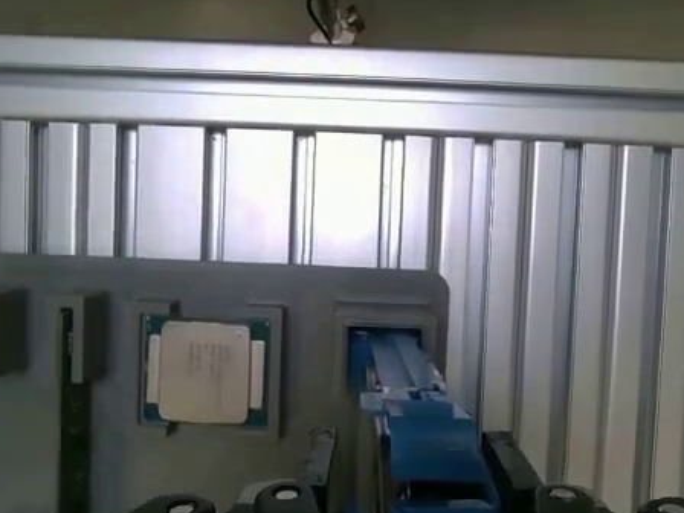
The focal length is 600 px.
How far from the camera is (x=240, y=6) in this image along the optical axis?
1.091 metres

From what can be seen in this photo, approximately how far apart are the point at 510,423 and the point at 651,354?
2.78 inches

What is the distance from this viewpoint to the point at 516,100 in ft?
0.869

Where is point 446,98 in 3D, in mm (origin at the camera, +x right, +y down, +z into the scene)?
(47, -70, 265)

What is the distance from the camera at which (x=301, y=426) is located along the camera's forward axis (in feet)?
0.863

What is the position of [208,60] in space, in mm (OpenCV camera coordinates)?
(-58, -86, 265)

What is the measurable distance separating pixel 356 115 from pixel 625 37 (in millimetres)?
1002

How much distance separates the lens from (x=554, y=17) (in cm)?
106.6

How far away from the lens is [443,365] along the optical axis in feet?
0.865

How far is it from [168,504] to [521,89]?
0.748 ft

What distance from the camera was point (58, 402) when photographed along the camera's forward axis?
247 millimetres

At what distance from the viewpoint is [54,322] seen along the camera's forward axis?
0.800ft

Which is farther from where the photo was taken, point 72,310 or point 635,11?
point 635,11

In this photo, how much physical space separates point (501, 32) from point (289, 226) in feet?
3.098

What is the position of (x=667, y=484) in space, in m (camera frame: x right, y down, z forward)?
(0.148, 0.104, 0.264)

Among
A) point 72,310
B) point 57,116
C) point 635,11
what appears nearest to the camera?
point 72,310

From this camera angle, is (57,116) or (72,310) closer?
(72,310)

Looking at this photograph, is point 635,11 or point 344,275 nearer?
point 344,275

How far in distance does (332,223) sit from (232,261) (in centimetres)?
4.7

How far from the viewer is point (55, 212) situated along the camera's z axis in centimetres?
27.0

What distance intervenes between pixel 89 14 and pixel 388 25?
21.26 inches

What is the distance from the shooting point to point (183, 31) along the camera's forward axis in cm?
109.4

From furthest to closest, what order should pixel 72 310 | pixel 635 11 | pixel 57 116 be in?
pixel 635 11
pixel 57 116
pixel 72 310
